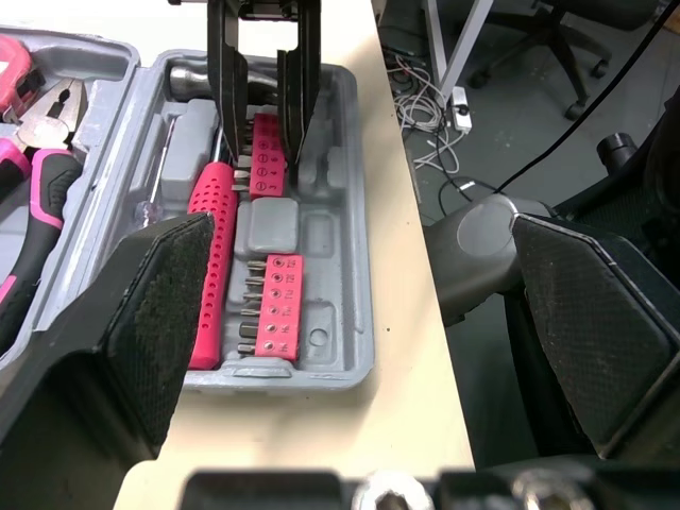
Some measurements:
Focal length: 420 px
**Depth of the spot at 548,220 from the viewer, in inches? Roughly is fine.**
3in

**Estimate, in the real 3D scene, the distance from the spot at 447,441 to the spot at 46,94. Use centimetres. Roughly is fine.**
26cm

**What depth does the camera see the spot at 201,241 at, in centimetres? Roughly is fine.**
9cm

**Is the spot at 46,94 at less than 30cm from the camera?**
yes

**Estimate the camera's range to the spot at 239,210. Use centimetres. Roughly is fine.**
20cm

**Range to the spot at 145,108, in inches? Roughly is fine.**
8in

